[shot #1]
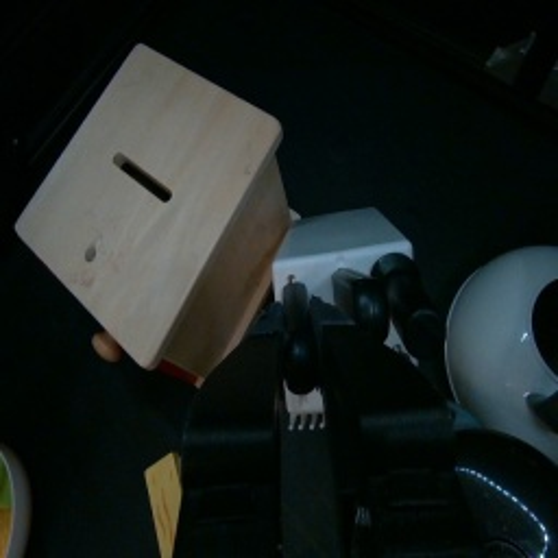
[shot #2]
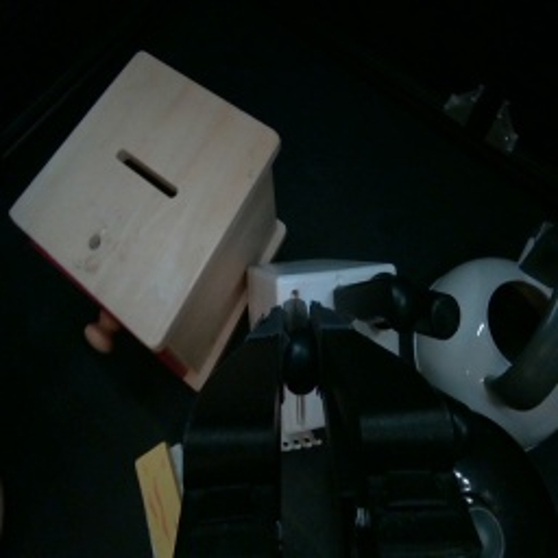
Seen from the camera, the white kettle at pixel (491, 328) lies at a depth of 271 mm.
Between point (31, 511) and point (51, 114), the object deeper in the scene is point (51, 114).
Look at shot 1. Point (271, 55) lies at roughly 419 mm from the camera.
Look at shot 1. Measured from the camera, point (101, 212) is 257 mm away.
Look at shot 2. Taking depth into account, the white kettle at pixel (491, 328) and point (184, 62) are 455 mm apart.
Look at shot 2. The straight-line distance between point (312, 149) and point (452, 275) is 194 mm.
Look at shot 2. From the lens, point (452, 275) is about 301 mm away.
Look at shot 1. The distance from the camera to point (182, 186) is 245 mm.
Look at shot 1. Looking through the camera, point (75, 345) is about 372 mm away.
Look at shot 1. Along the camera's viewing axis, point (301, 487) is 287 mm out.
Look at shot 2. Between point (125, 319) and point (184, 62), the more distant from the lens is point (184, 62).
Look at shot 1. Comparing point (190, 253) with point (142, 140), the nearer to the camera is point (190, 253).
